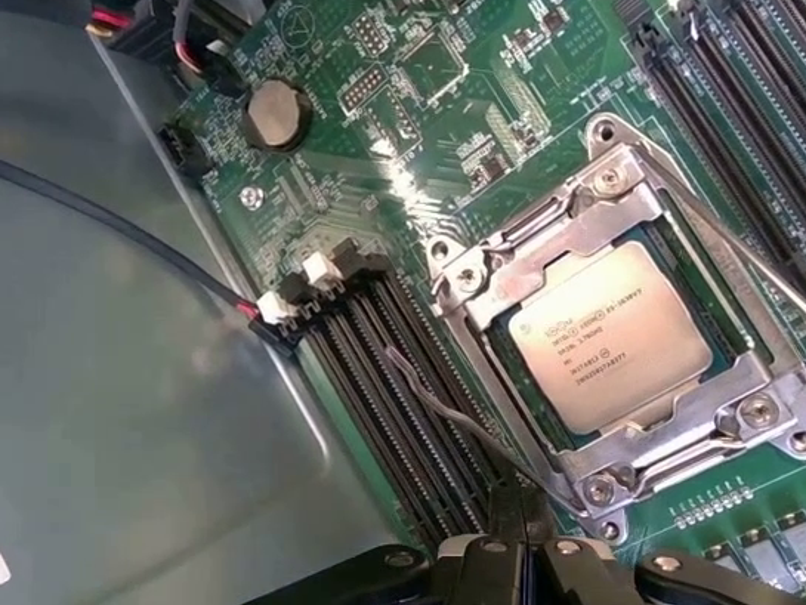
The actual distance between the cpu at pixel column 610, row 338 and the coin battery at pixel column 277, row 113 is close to 0.123 meters.
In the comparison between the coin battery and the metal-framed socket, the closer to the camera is the metal-framed socket.
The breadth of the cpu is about 0.043 meters.
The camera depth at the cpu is 0.152 meters.
